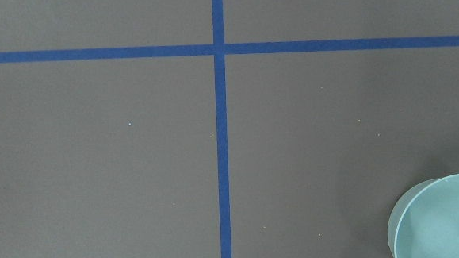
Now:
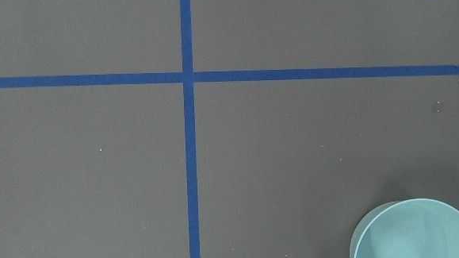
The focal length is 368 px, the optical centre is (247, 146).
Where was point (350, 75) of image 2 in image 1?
[389, 46]
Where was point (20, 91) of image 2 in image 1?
[48, 65]
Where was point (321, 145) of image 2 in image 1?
[358, 120]
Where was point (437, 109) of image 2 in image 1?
out of view
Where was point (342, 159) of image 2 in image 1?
[379, 134]
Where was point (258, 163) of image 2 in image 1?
[291, 139]
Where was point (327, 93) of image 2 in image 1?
[365, 64]
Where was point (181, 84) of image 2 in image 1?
[212, 57]
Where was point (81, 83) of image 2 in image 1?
[110, 56]
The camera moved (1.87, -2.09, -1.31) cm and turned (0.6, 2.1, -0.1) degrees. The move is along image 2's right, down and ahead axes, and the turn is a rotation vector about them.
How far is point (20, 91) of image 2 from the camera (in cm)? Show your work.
In image 1: (48, 65)
Lens distortion: small
Corrected for the turn = (48, 65) rotated by (-0.6, -2.1, 0.1) degrees = (31, 67)
Shift in y = 67 - 91 = -24 px
Pixels from centre = 67 - 146 = -79 px
Depth = (focal length * move down - pixels from centre * move ahead) / shift = (368 * (-2.09) - (-79) * (-1.31)) / (-24) = (-769.12 - 103.49) / (-24) = -872.61 / (-24) = 36.4 cm
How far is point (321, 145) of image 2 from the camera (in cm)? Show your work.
In image 1: (358, 120)
Lens distortion: small
Corrected for the turn = (358, 120) rotated by (-0.6, -2.1, 0.1) degrees = (343, 124)
Shift in x = 343 - 321 = 22 px
Pixels from centre = 343 - 247 = 96 px
Depth = (focal length * move right - pixels from centre * move ahead) / shift = (368 * 1.87 - 96 * (-1.31)) / 22 = (688.16 - (-125.76)) / 22 = 813.92 / 22 = 37.0 cm
